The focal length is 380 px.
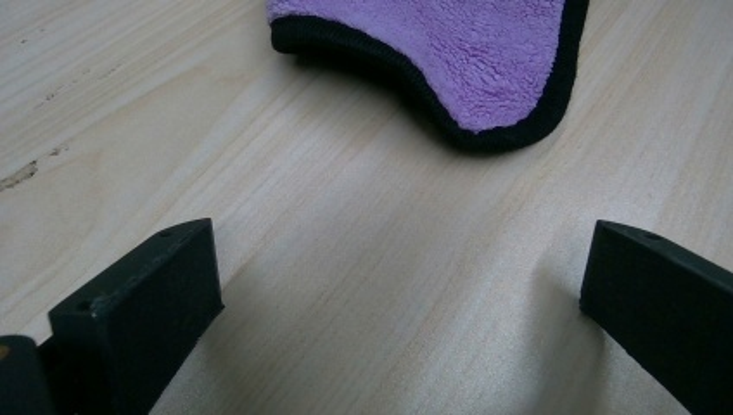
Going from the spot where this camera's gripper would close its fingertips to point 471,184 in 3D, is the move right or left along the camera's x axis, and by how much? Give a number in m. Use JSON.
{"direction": "right", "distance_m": 0.022}

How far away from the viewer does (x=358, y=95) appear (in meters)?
0.13

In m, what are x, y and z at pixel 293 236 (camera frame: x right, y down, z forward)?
(-0.021, 0.008, 0.107)

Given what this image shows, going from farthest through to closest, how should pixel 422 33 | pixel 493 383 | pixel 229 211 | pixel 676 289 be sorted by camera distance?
1. pixel 422 33
2. pixel 229 211
3. pixel 493 383
4. pixel 676 289

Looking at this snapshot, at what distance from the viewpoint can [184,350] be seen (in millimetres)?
73

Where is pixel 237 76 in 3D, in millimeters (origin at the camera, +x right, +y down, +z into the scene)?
(-46, -47, 134)

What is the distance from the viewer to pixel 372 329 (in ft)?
0.31

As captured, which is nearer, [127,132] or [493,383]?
[493,383]

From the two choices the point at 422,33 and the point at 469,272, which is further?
the point at 422,33

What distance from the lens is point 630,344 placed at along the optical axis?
0.239ft

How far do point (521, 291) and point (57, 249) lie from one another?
0.420 ft

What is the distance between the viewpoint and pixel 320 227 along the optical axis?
0.354ft

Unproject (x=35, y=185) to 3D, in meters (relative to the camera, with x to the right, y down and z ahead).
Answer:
(-0.101, -0.007, 0.113)

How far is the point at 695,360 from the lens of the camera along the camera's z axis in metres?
0.06

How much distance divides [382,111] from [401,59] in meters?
0.02

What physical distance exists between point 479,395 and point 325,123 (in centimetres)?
9.0

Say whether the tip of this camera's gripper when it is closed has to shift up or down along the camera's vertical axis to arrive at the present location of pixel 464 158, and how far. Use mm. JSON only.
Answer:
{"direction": "up", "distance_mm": 23}

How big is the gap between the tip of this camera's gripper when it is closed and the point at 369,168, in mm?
22

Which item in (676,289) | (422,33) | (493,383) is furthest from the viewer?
(422,33)

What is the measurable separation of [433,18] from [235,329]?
123mm

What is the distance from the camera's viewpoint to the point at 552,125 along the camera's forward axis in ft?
0.40

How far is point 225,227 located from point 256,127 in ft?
0.12

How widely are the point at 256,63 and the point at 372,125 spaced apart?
5.1 centimetres

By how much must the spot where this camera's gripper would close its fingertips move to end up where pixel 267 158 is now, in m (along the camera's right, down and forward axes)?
(-0.041, -0.023, 0.005)

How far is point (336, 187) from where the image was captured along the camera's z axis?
4.48 inches

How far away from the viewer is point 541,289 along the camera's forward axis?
10.0 centimetres

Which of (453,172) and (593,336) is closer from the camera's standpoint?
(593,336)
